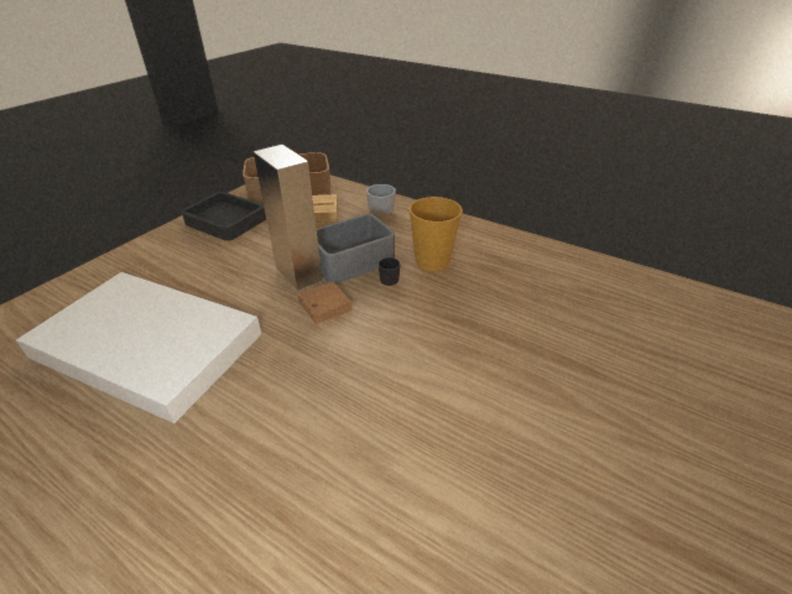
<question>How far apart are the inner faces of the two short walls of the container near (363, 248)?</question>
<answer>0.12 m.</answer>
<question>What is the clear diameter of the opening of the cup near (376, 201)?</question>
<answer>0.05 m.</answer>
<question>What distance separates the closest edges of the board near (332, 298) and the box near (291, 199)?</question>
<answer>0.03 m.</answer>
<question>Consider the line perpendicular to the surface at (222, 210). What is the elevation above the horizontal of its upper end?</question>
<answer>90°.</answer>
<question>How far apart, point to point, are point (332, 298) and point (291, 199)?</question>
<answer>0.16 m.</answer>
